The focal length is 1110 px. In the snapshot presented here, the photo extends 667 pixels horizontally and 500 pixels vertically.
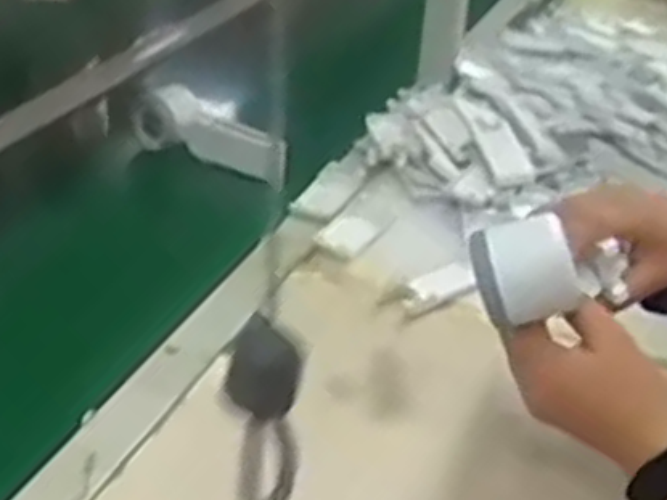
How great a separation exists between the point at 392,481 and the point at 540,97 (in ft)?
2.027

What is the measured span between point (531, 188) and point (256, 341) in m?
0.856

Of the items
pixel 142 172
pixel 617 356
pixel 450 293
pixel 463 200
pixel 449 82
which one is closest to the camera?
pixel 617 356

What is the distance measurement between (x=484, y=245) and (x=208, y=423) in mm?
237

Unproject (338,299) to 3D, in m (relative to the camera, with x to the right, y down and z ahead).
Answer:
(0.004, 0.040, 0.894)

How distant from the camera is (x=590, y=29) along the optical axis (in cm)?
145.7

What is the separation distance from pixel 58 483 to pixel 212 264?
0.520m

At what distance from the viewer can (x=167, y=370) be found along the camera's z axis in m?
0.782

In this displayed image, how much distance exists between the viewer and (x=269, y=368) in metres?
0.207

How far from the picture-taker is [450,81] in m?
1.285

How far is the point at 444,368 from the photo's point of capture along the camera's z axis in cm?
88.1

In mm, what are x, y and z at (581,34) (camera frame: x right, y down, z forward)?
(326, -284, 1448)

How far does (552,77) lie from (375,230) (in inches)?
16.81

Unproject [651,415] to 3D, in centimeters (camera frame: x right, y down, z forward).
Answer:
(19.0, 9.9, 67.2)

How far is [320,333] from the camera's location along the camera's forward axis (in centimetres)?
85.3

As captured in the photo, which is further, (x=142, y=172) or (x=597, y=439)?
(x=142, y=172)

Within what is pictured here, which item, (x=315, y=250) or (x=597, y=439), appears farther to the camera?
(x=315, y=250)

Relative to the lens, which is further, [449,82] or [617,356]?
[449,82]

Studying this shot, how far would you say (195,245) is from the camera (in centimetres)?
116.4

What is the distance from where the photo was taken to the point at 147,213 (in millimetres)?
1158

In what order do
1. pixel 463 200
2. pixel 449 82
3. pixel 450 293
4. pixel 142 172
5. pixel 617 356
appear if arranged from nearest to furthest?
1. pixel 617 356
2. pixel 450 293
3. pixel 463 200
4. pixel 142 172
5. pixel 449 82

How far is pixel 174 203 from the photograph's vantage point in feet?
3.735

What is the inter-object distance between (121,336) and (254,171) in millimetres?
314
